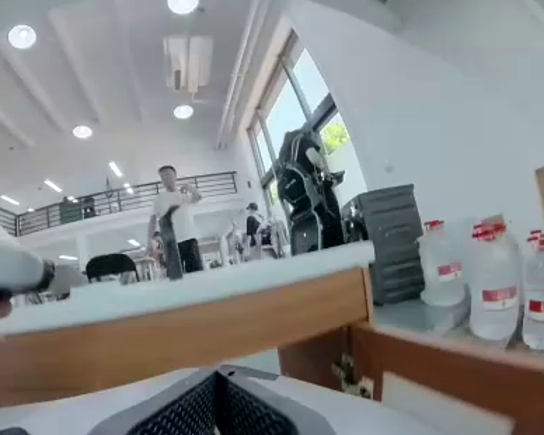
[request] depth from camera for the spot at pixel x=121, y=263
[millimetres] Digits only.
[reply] 1415
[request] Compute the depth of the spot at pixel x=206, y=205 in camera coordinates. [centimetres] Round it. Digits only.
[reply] 667
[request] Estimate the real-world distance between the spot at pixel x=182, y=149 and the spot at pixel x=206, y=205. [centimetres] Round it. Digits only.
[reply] 209
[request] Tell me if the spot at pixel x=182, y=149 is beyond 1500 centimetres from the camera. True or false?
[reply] false
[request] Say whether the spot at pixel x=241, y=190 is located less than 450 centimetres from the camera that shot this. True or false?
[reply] false
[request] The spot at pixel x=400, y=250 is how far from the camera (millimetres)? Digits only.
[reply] 1550
